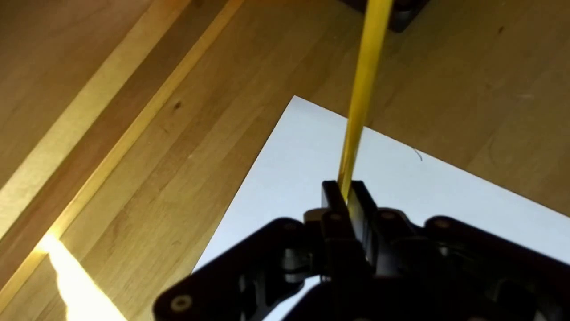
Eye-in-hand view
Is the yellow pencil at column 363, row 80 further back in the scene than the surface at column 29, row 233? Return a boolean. False
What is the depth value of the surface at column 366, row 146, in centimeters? 28.7 centimeters
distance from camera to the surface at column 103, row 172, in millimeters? 342 millimeters
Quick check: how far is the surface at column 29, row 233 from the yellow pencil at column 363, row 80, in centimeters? 37.5 centimeters
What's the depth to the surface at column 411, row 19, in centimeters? 29.9 centimeters
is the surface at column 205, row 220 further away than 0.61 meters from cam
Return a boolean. False
